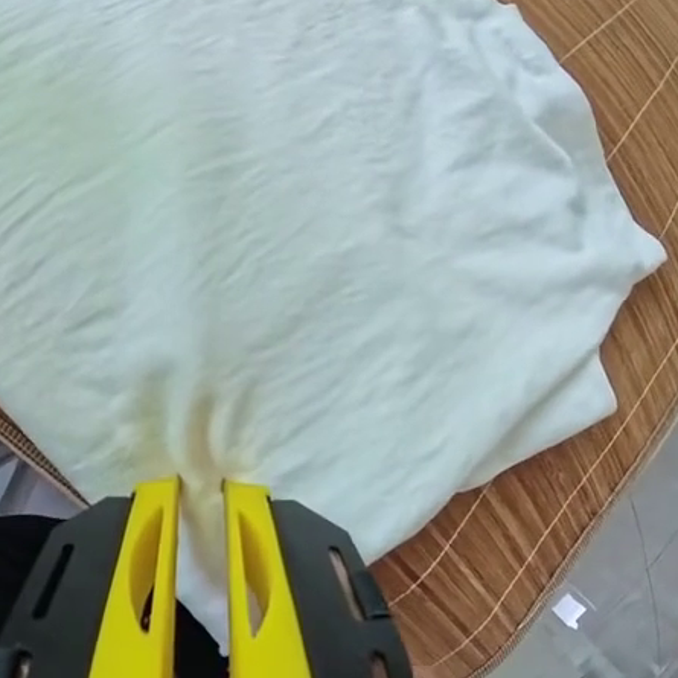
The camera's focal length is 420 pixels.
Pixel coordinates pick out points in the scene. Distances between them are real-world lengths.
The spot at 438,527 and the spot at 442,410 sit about 8 centimetres from each other.
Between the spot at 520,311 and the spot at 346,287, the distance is 12 centimetres.
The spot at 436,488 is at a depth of 23 centimetres.
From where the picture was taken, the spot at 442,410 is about 25 centimetres away.
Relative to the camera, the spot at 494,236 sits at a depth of 29 centimetres.
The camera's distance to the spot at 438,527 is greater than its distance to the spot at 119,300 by 7 centimetres.
